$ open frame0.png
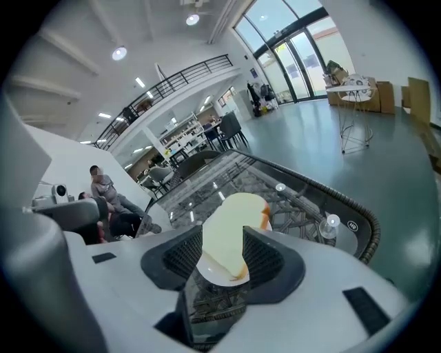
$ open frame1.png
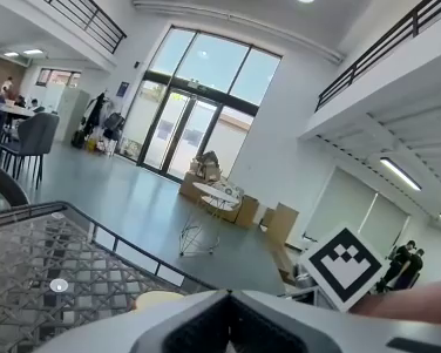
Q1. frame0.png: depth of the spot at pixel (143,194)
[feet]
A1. 8.7 ft

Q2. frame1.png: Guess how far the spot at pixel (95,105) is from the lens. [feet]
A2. 12.6 ft

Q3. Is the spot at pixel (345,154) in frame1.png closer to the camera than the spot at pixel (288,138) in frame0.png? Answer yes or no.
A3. no

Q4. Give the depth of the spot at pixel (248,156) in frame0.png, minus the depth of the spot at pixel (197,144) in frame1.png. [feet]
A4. -14.0 ft

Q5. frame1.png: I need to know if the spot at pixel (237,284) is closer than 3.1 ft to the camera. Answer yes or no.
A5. no

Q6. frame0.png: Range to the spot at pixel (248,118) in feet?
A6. 16.3 ft

